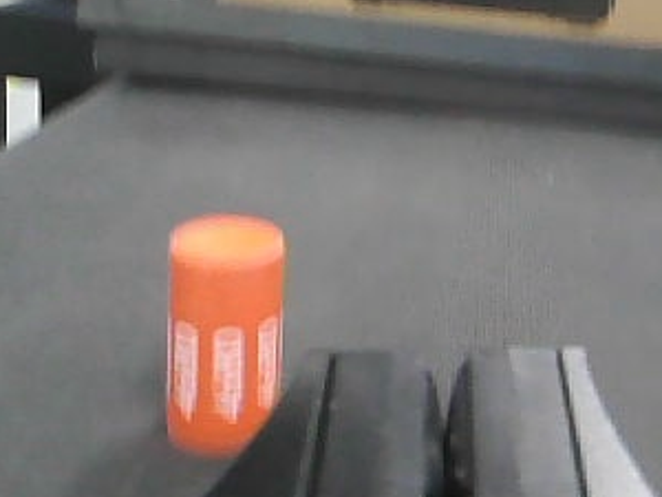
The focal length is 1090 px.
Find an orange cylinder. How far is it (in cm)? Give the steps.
Pixel: (226, 330)
Edge pixels: (223, 456), (228, 215)
Span in the image = √((228 - 223)² + (456 - 215)²) = 241 px
True span ≈ 9.3 cm
Depth = focal length · true span / span in the image = 1090 · 9.3 / 241 = 42.1 cm
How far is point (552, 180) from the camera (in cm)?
78.9
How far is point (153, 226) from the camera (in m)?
0.643
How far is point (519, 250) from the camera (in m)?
0.653
